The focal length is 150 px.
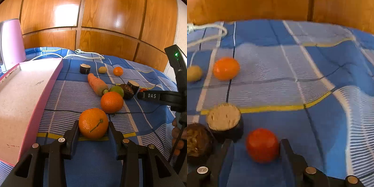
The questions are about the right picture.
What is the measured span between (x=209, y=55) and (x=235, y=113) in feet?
0.555

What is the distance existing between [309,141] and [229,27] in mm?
329

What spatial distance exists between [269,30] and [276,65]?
143 mm

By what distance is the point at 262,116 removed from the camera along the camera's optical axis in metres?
0.159

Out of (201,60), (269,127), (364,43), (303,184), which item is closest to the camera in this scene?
(303,184)

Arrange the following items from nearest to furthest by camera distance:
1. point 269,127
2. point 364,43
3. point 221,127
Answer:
point 221,127
point 269,127
point 364,43

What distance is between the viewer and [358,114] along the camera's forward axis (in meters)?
0.158

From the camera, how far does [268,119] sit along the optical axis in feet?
0.515

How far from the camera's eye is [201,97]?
0.572 feet

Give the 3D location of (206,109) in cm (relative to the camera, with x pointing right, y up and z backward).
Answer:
(-8.9, -1.9, -16.0)

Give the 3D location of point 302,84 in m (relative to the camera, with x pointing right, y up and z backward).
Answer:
(0.031, 0.012, -0.202)

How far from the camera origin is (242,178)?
4.22 inches

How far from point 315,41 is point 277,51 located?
4.04 inches

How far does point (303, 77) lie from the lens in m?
0.213

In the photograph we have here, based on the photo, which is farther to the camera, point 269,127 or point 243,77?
point 243,77

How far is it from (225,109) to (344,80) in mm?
156

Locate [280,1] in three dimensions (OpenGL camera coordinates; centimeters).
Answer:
(1.2, 27.2, -36.7)

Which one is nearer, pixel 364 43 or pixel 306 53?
pixel 306 53

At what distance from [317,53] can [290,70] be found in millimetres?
82

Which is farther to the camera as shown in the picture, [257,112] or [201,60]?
[201,60]

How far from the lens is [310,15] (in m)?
0.412

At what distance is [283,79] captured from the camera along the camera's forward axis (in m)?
0.207

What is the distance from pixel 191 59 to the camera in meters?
0.226
